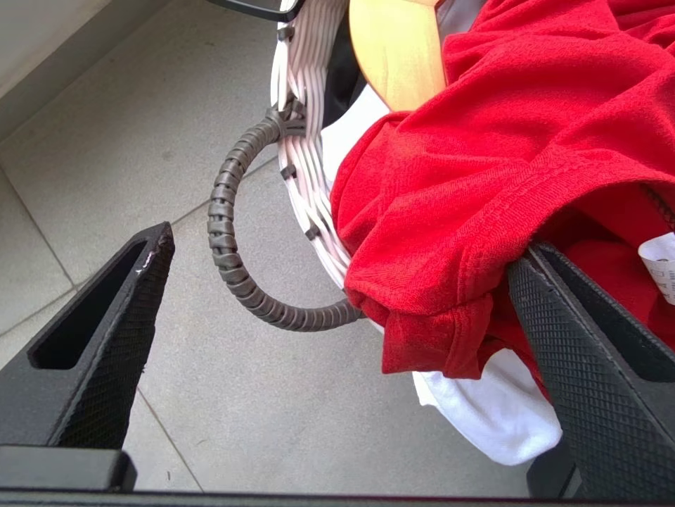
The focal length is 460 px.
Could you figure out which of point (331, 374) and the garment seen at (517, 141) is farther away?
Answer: point (331, 374)
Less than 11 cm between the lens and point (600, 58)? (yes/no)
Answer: no
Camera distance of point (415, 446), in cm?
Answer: roughly 65.3 cm
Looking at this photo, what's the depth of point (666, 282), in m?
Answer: roughly 0.148 m
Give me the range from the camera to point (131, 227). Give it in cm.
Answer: roughly 65.4 cm
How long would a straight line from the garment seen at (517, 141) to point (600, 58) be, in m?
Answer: roughly 0.034 m
